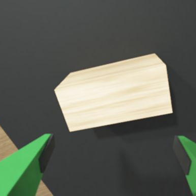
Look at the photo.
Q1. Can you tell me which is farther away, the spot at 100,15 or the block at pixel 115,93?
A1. the spot at 100,15

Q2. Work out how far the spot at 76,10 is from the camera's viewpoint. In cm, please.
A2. 20.7 cm

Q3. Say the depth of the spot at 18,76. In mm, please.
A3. 245 mm

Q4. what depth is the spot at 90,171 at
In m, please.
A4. 0.291 m

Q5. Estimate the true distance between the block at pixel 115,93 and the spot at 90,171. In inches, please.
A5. 6.6 in

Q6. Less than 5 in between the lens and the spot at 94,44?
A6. no

